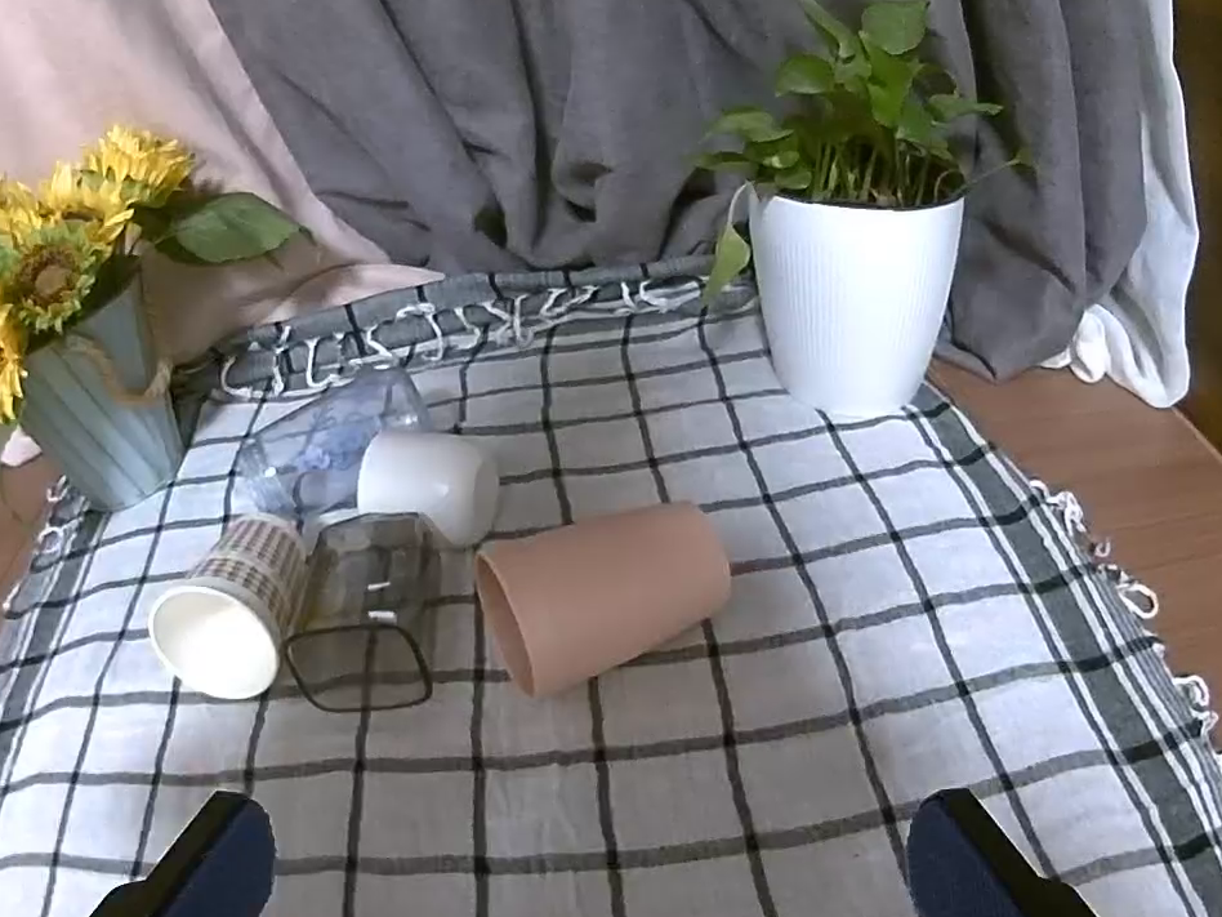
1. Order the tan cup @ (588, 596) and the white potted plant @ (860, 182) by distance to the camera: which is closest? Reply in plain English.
Comparing the tan cup @ (588, 596) and the white potted plant @ (860, 182), the smaller distance from the camera belongs to the tan cup.
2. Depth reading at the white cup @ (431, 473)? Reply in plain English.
The distance from the camera to the white cup @ (431, 473) is 16.6 inches.
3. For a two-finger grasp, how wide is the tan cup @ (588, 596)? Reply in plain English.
Edge to edge, the tan cup @ (588, 596) spans 2.6 inches.
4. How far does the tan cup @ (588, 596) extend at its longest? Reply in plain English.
The longest visible dimension of the tan cup @ (588, 596) is 4.8 inches.
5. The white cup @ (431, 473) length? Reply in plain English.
Based on the photo, the length of the white cup @ (431, 473) is estimated at 3.2 inches.
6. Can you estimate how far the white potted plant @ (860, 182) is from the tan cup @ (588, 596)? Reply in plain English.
The Euclidean distance from the tan cup @ (588, 596) to the white potted plant @ (860, 182) measures 12.8 inches.
